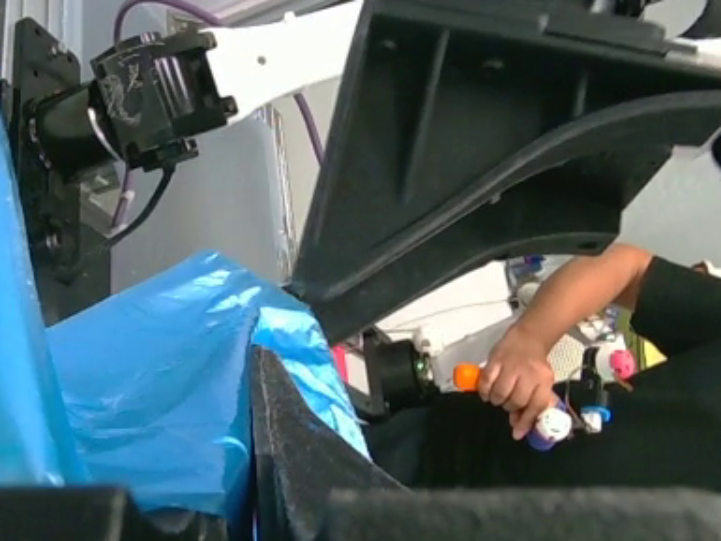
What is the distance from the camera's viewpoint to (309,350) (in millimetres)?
144

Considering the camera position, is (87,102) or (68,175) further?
(68,175)

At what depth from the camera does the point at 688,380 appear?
0.940m

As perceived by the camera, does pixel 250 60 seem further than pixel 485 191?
Yes

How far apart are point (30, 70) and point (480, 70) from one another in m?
0.432

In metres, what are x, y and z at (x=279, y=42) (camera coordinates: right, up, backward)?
(-0.055, 0.155, -0.496)

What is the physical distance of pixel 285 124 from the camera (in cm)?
110.4

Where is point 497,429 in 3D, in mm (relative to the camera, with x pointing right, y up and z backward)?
(180, -213, -1018)

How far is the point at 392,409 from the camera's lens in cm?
114.0

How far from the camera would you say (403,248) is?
0.646ft

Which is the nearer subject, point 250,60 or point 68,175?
point 250,60

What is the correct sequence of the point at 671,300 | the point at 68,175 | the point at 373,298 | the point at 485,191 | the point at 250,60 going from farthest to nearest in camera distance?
the point at 671,300 > the point at 68,175 > the point at 250,60 > the point at 373,298 > the point at 485,191

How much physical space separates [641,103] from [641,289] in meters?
0.868

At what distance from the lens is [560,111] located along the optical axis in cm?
21.0

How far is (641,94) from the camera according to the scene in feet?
0.683

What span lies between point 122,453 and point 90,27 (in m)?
0.648

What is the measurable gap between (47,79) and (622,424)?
0.758m

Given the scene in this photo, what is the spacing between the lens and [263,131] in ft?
3.378

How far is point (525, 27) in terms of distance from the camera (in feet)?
0.669

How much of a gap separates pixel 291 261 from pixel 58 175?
19.86 inches

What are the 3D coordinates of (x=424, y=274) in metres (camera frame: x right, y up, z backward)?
(0.021, -0.001, -0.252)

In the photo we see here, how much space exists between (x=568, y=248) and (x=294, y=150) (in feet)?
2.814

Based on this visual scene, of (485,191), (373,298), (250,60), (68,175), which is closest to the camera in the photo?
(485,191)
